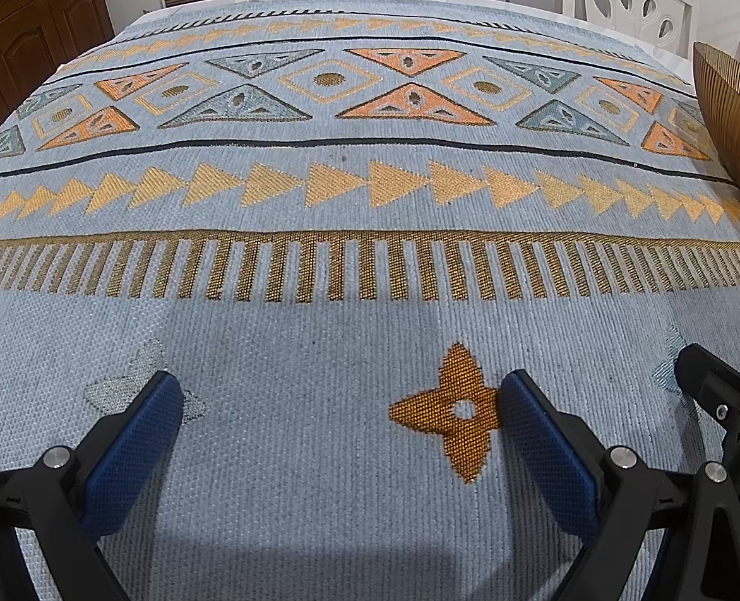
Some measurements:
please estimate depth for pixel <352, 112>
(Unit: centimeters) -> 19.1
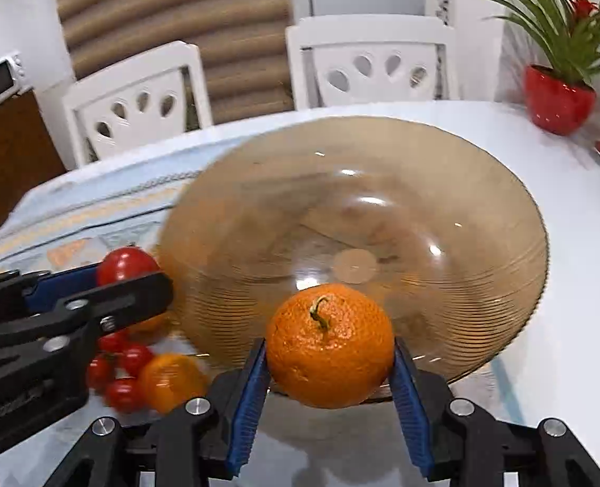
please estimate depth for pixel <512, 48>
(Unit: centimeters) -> 48.2
